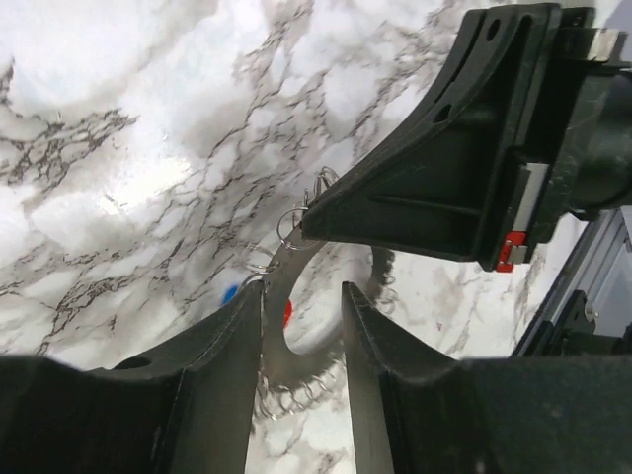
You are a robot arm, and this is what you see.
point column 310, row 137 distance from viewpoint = 0.29m.
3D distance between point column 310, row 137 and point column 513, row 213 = 0.18m.
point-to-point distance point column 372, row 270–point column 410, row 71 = 0.19m.
